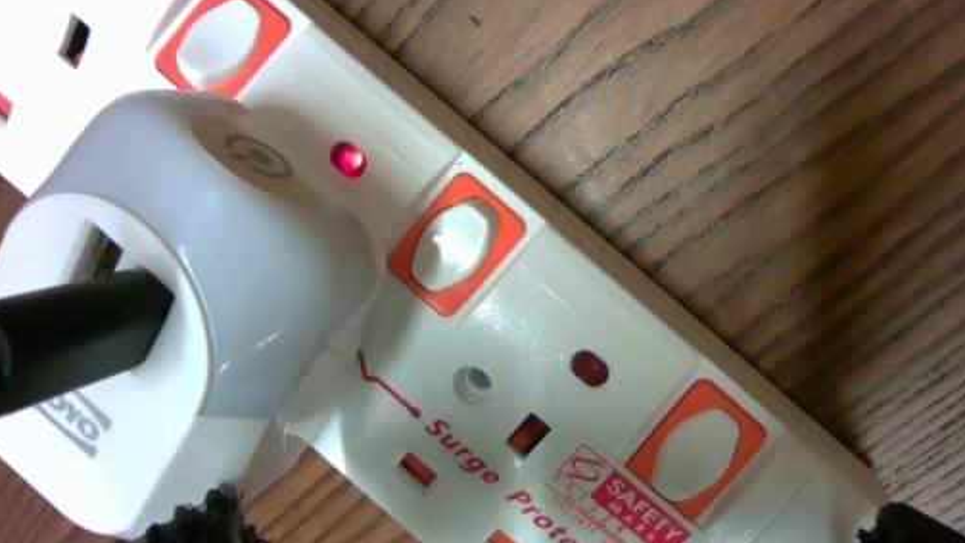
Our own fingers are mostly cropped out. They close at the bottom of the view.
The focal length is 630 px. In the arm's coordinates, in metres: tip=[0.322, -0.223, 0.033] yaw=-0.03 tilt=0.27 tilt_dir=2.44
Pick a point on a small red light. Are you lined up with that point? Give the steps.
Small red light: pixel (348, 156)
Where the gripper would land: (587, 481)
Offset right in the image ≈ -0.044 m
Offset up in the image ≈ 0.055 m
Image right, in the arm's axes = (cos(yaw), sin(yaw)) = (cos(-0.03), sin(-0.03)) = (1.000, -0.030)
Image up, in the arm's axes = (-sin(yaw), cos(yaw)) = (0.030, 1.000)
Move = offset right · image right + offset up · image up = -0.044 · (1.000, -0.030) + 0.055 · (0.030, 1.000) = (-0.042, 0.056) m
Goal = tip + move = (0.322, -0.223) + (-0.042, 0.056) = (0.280, -0.167) m
Length of the move = √((-0.042)² + 0.056²) = 0.070 m
Lined up (within 0.02 m)? 0.070 ≥ 0.02, so no
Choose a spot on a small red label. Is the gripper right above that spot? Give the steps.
Small red label: pixel (624, 499)
Where the gripper would land: (587, 481)
Offset right in the image ≈ 0.006 m
Offset up in the image ≈ -0.003 m
Image right, in the arm's axes = (cos(yaw), sin(yaw)) = (cos(-0.03), sin(-0.03)) = (1.000, -0.030)
Image up, in the arm's axes = (-sin(yaw), cos(yaw)) = (0.030, 1.000)
Move = offset right · image right + offset up · image up = 0.006 · (1.000, -0.030) + (-0.003) · (0.030, 1.000) = (0.006, -0.003) m
Goal = tip + move = (0.322, -0.223) + (0.006, -0.003) = (0.328, -0.226) m
Length of the move = √(0.006² + (-0.003)²) = 0.007 m
Lined up (within 0.02 m)? 0.007 < 0.02, so yes
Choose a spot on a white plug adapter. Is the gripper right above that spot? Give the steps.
White plug adapter: pixel (173, 198)
Where the gripper would land: (587, 481)
Offset right in the image ≈ -0.048 m
Offset up in the image ≈ 0.051 m
Image right, in the arm's axes = (cos(yaw), sin(yaw)) = (cos(-0.03), sin(-0.03)) = (1.000, -0.030)
Image up, in the arm's axes = (-sin(yaw), cos(yaw)) = (0.030, 1.000)
Move = offset right · image right + offset up · image up = -0.048 · (1.000, -0.030) + 0.051 · (0.030, 1.000) = (-0.046, 0.052) m
Goal = tip + move = (0.322, -0.223) + (-0.046, 0.052) = (0.276, -0.171) m
Length of the move = √((-0.046)² + 0.052²) = 0.069 m
Lined up (within 0.02 m)? 0.069 ≥ 0.02, so no
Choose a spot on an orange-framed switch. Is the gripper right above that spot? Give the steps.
Orange-framed switch: pixel (467, 231)
Where the gripper would land: (587, 481)
Offset right in the image ≈ -0.022 m
Offset up in the image ≈ 0.042 m
Image right, in the arm's axes = (cos(yaw), sin(yaw)) = (cos(-0.03), sin(-0.03)) = (1.000, -0.030)
Image up, in the arm's axes = (-sin(yaw), cos(yaw)) = (0.030, 1.000)
Move = offset right · image right + offset up · image up = -0.022 · (1.000, -0.030) + 0.042 · (0.030, 1.000) = (-0.021, 0.043) m
Goal = tip + move = (0.322, -0.223) + (-0.021, 0.043) = (0.301, -0.180) m
Length of the move = √((-0.021)² + 0.043²) = 0.048 m
Lined up (within 0.02 m)? 0.048 ≥ 0.02, so no
